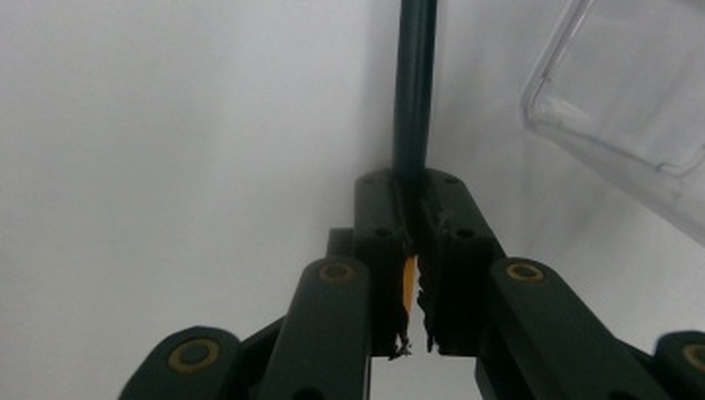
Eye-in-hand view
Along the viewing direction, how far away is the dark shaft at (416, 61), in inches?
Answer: ~3.4 in
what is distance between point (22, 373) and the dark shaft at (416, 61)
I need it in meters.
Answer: ~0.152 m
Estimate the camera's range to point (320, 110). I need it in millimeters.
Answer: ~107 mm
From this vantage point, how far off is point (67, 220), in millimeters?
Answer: ~116 mm
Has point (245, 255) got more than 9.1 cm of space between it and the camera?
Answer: yes
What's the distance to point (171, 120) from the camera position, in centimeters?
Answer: ~10.5 cm
